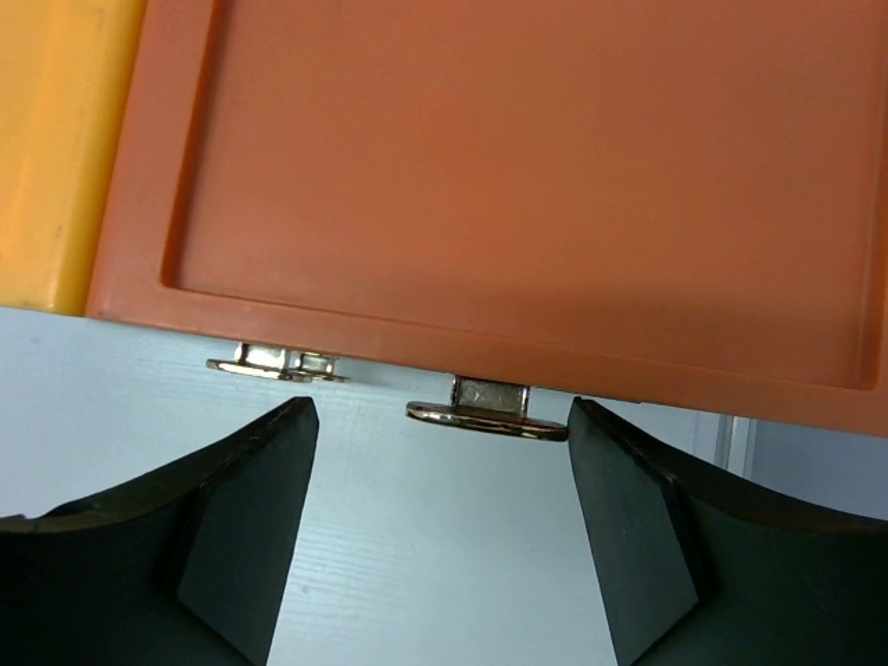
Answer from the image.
Input: How close are the fingertips to the metal drawer handle at (486, 412), distance-wise?
Output: Estimated at 0.020 metres.
